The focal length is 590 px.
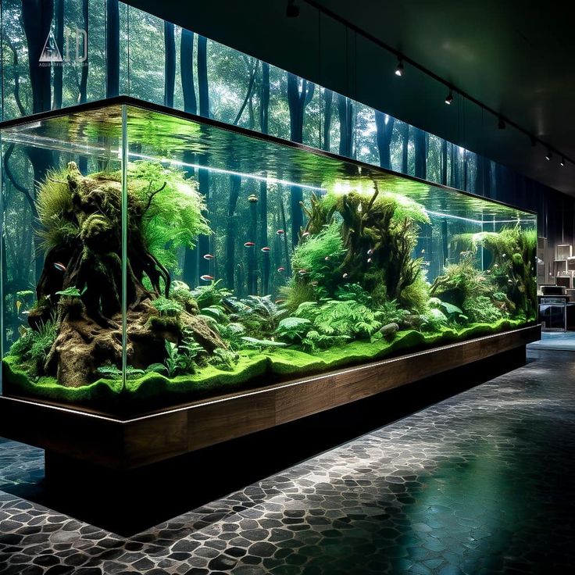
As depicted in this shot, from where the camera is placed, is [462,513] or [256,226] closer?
[462,513]

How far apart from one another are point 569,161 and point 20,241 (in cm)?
1212

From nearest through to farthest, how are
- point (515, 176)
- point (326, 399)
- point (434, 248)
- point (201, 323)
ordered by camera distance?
point (201, 323)
point (326, 399)
point (434, 248)
point (515, 176)

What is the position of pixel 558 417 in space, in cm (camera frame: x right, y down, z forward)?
(254, 122, 553)

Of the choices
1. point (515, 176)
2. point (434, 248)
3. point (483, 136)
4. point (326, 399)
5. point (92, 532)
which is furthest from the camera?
point (515, 176)

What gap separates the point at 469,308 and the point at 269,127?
10.9 ft

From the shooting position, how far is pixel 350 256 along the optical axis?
5.09 m

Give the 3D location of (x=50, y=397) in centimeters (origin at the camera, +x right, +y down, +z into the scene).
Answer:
(-140, 65, 347)

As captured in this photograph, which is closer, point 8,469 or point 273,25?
point 8,469

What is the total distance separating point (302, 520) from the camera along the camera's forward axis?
317 cm

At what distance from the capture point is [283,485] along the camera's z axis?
3750mm

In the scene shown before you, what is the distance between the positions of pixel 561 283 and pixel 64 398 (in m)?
17.6

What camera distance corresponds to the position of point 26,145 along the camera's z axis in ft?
12.4

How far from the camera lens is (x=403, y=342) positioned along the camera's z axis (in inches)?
223

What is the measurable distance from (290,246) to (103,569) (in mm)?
2613

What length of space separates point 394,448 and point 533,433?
130 centimetres

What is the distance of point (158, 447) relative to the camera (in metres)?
3.15

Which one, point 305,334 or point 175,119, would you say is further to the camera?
point 305,334

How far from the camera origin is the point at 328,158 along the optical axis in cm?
452

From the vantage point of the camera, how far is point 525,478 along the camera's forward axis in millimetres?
3838

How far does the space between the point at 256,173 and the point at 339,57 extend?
263 cm

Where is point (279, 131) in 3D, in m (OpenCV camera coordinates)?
(-0.10, -1.88, 7.12)

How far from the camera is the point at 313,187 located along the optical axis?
4.80 metres
